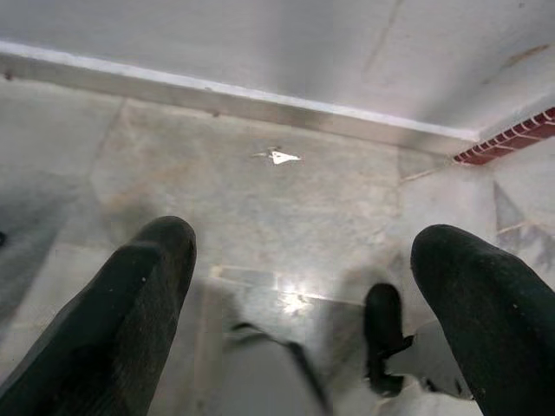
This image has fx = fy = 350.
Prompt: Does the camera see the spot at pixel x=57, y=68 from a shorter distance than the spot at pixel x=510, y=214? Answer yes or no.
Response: yes

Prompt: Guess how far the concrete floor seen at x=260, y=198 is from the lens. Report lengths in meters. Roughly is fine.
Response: 0.68 m

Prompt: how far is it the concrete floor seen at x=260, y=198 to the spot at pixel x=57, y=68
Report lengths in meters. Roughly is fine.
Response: 0.43 m

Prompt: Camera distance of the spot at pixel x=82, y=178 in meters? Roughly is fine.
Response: 0.65 m

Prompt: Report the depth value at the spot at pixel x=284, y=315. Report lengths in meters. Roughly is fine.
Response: 0.65 m

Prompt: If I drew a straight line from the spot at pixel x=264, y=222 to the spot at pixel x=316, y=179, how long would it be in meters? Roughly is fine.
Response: 0.13 m

